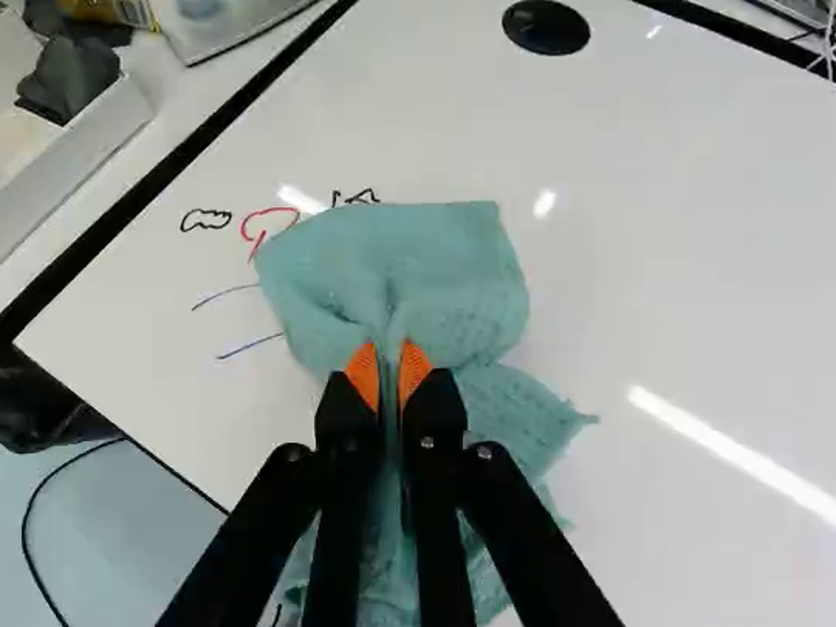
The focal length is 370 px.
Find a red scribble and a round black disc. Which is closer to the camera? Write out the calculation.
Red scribble: pixel (267, 211), depth ≈ 29.0 cm
Round black disc: pixel (545, 27), depth ≈ 37.5 cm
Comparison: 29.0 < 37.5
Closer: red scribble
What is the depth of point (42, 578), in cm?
82.6
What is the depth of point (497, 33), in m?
0.373
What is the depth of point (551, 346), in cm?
25.0
